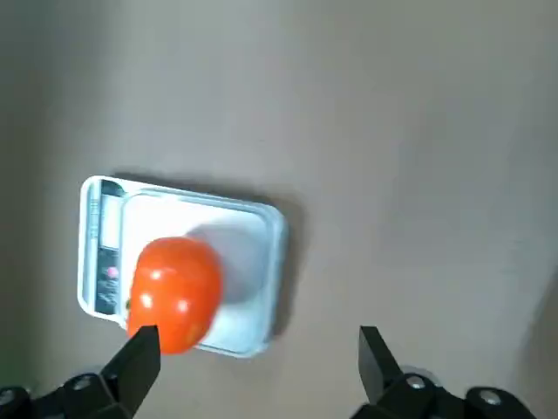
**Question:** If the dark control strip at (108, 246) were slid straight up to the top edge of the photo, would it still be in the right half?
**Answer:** No.

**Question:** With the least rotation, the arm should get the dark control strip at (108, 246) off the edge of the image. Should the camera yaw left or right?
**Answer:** Right.

